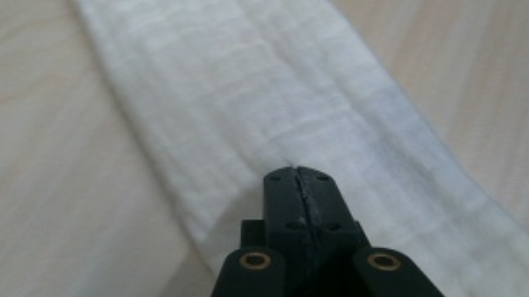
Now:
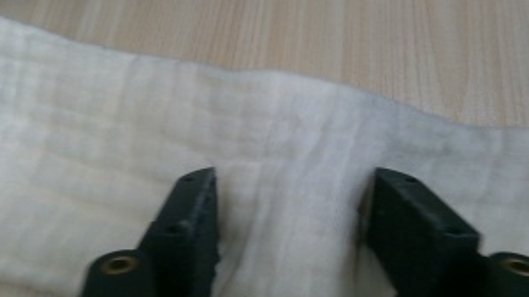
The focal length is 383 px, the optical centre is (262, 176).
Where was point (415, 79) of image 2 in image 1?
out of view
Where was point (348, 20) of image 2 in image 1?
out of view
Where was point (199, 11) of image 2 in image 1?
out of view
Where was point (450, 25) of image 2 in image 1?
out of view
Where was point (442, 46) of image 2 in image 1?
out of view
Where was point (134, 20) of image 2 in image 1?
out of view
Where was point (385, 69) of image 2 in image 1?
out of view
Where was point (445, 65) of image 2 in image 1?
out of view
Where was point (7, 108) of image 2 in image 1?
out of view
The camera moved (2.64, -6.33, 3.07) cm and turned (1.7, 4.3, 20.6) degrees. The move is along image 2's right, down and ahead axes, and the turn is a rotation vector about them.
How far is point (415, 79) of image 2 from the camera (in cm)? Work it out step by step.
Match in image 1: out of view, so can't triangulate
Depth by eye ≈ 13.7 cm
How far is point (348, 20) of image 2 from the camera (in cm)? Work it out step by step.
Match in image 1: out of view, so can't triangulate
Depth by eye ≈ 14.8 cm
